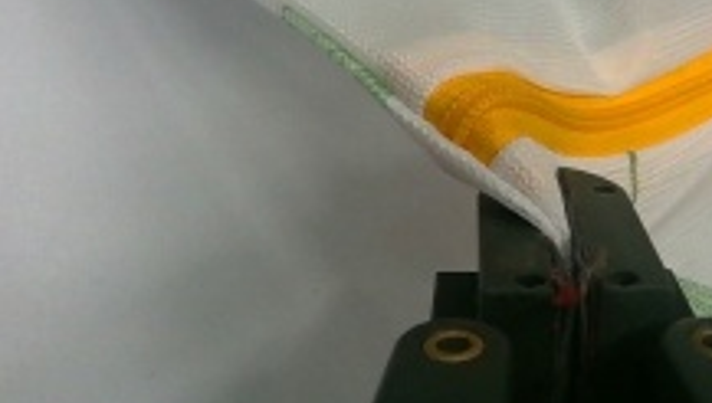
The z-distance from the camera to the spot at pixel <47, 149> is 15 centimetres.
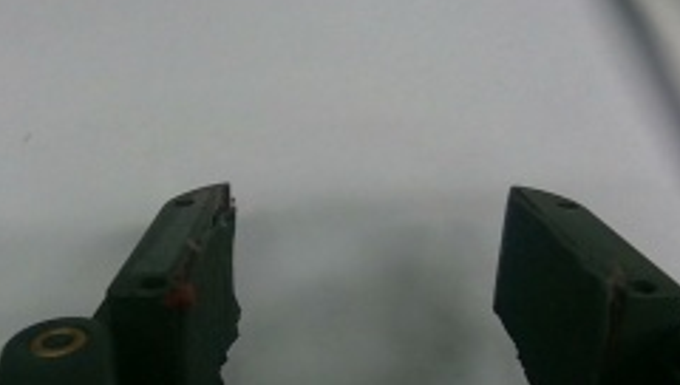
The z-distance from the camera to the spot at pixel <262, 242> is 13 centimetres.
